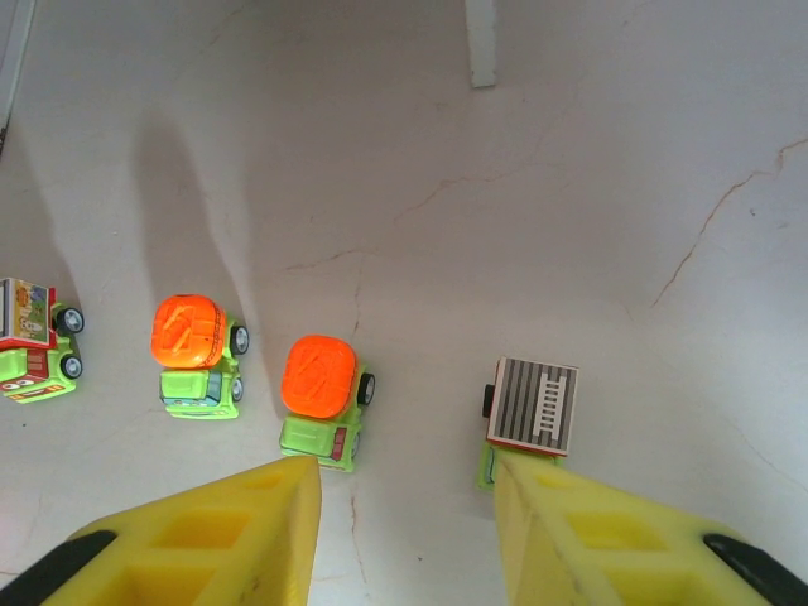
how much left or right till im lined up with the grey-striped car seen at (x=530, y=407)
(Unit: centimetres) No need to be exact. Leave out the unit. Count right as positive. 4
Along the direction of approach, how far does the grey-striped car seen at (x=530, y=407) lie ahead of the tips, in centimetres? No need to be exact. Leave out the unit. 6
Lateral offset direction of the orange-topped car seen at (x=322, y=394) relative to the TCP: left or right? left
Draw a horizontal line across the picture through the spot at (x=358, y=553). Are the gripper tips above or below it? above
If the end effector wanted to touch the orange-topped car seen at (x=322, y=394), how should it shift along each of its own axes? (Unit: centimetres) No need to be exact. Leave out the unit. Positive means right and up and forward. -3, -4, 7
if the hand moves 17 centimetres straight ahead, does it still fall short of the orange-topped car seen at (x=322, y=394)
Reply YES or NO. NO
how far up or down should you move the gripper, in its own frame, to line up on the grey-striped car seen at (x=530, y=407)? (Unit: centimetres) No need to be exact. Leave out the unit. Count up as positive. -3
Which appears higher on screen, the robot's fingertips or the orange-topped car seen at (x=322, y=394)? the orange-topped car seen at (x=322, y=394)
